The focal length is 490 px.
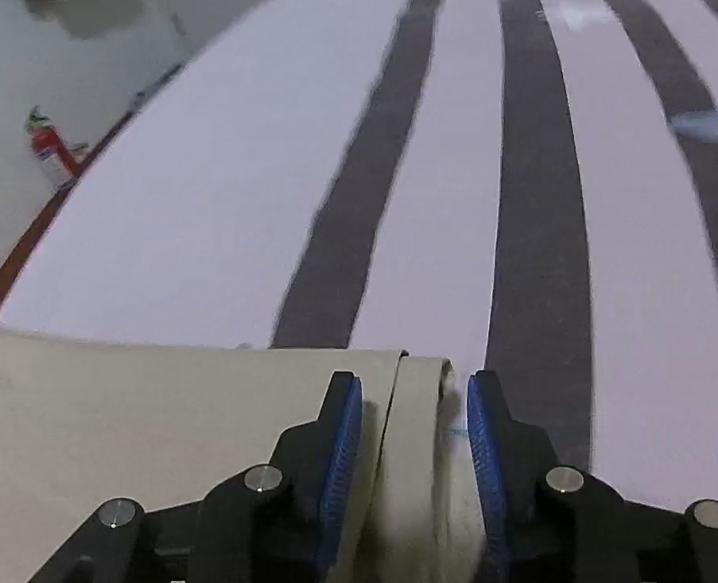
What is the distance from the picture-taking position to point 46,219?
1.58 m

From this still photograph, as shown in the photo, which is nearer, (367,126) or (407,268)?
(407,268)

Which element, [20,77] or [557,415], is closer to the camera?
[557,415]

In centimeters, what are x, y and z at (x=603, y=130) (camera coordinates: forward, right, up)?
(22.2, 12.7, 8.3)

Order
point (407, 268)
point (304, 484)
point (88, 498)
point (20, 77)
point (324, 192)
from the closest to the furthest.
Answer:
point (304, 484) < point (88, 498) < point (407, 268) < point (324, 192) < point (20, 77)

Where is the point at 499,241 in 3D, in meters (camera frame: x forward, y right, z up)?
(0.200, 0.059, 0.021)

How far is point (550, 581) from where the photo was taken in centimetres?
6.8

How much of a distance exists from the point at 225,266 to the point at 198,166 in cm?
12.7

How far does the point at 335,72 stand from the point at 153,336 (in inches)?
9.93

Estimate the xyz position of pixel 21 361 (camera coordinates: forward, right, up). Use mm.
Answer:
(222, -188, -42)

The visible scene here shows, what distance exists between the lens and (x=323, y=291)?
0.21 m

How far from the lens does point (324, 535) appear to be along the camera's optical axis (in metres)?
0.08

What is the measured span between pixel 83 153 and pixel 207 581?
2.09m

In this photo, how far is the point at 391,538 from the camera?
11.7 centimetres

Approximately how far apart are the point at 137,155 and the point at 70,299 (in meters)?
0.17

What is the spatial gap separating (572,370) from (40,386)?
0.24 meters

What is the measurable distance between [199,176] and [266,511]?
0.29 metres

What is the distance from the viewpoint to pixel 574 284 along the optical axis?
0.17 meters

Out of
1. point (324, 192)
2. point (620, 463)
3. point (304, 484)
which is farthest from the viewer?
point (324, 192)

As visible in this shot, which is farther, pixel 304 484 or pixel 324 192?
pixel 324 192

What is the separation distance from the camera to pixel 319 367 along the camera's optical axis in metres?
0.16

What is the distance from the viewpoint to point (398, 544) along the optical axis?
0.381 feet

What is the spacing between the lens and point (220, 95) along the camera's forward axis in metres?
0.42
